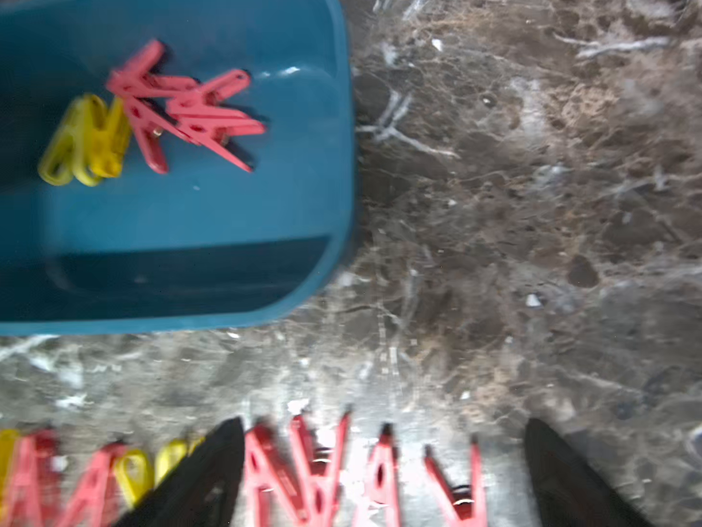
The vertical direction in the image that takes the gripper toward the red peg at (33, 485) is down.
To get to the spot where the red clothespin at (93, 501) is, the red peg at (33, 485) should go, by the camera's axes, 1.7 inches right, 0.2 inches down and 0.3 inches back.
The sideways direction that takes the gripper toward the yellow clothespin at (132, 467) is left.
